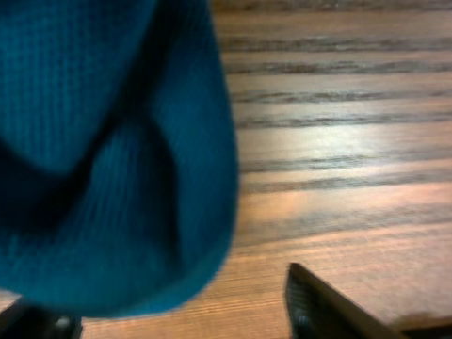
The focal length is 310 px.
The blue knitted garment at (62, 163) is positioned to the gripper's left.
